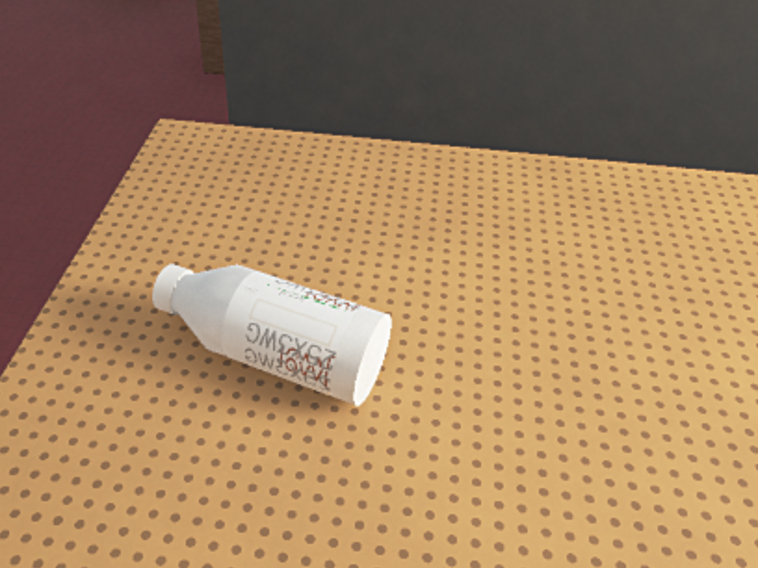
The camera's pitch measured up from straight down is 47 deg.
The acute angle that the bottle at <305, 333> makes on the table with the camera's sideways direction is 22 deg.
